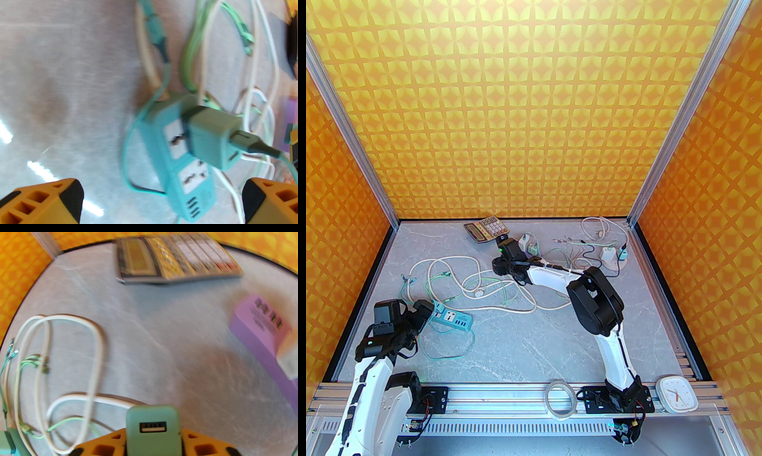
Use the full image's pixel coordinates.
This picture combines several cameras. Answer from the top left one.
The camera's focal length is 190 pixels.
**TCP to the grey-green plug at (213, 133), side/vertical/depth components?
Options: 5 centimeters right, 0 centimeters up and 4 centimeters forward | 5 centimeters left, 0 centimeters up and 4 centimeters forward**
5 centimeters right, 0 centimeters up and 4 centimeters forward

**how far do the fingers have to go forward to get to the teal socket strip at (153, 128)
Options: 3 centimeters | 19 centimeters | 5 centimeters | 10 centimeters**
5 centimeters

